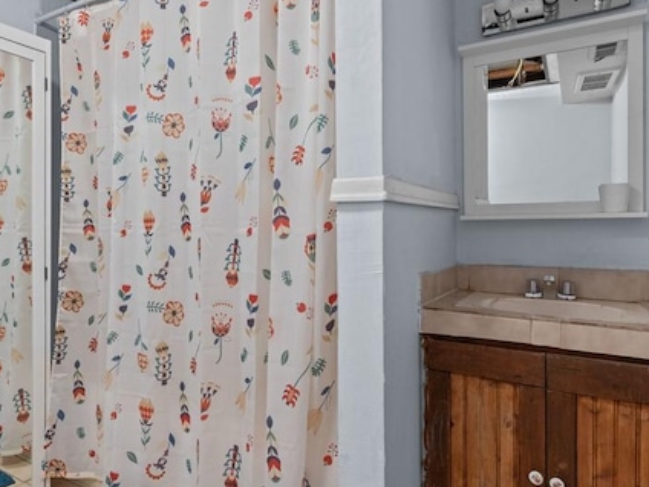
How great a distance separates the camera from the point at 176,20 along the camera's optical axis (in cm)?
171

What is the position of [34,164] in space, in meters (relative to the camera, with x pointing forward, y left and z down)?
(1.89, 1.27, -0.35)

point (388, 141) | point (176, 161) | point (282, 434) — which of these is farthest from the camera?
point (176, 161)

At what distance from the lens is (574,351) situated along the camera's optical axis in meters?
1.30

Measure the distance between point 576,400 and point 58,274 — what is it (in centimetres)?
210

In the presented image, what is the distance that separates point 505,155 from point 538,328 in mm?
835

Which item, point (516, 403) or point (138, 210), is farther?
point (138, 210)

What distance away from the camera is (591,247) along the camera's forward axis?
1756 millimetres

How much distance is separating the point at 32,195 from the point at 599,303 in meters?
2.31

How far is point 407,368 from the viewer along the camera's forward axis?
4.56 ft

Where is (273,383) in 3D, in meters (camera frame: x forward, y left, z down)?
(1.47, 0.17, 0.46)

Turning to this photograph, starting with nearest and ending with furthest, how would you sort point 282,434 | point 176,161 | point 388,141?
point 388,141, point 282,434, point 176,161

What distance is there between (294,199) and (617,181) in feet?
4.04

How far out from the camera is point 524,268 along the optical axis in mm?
1864

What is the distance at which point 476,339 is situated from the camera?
1417mm

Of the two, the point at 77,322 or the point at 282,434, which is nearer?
the point at 282,434

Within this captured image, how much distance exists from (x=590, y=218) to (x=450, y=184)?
20.8 inches

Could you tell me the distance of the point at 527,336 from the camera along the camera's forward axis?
1350 mm

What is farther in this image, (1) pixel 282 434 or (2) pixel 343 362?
(1) pixel 282 434

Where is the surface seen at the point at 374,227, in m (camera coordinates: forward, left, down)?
(1.16, -0.13, -0.04)

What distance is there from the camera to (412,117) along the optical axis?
1396 mm

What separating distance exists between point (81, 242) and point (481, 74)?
6.26 feet

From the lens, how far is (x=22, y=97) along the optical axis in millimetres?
1856
